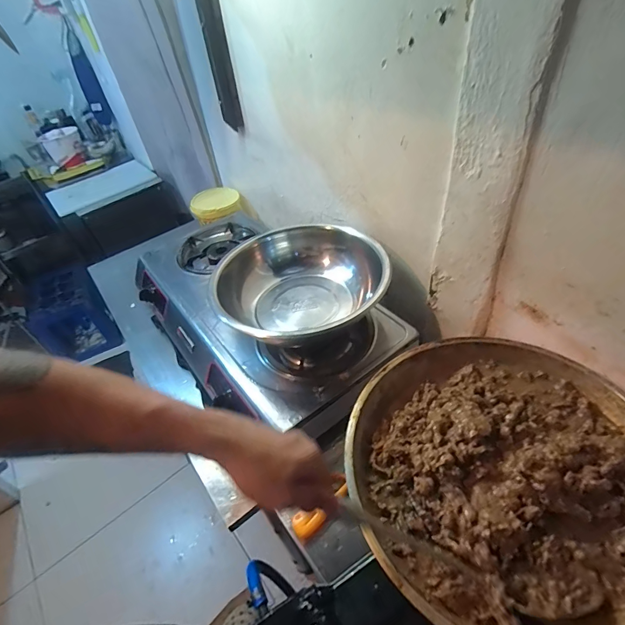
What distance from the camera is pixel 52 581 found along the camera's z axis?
122.7 centimetres

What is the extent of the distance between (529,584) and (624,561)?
10.6 cm

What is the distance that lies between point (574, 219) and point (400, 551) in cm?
44.9

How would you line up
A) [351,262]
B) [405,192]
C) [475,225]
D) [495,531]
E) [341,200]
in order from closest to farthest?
[495,531] → [475,225] → [405,192] → [351,262] → [341,200]

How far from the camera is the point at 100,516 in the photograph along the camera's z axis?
148.1 centimetres

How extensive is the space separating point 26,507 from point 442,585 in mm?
1691

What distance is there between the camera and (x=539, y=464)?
1.399ft

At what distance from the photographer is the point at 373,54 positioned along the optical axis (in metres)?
0.585

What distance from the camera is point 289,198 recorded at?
1.012 metres

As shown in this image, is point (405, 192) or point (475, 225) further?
point (405, 192)

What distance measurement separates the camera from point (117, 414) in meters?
0.302

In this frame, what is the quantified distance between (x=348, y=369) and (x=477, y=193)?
350 mm

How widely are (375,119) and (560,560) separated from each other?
65.6 cm

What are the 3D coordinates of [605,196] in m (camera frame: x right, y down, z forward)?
(0.346, -0.137, 0.444)

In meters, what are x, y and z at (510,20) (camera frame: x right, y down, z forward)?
(0.218, -0.321, 0.412)

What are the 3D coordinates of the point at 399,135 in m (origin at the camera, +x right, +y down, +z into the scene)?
(0.145, -0.294, 0.623)

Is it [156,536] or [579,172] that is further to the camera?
[156,536]

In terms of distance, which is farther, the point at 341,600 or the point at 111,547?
the point at 111,547

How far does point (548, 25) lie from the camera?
389mm

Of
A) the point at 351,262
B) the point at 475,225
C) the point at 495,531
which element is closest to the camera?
the point at 495,531

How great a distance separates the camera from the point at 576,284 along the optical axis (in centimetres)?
50.9

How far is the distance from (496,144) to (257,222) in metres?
0.814

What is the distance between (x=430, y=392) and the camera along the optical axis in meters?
0.536
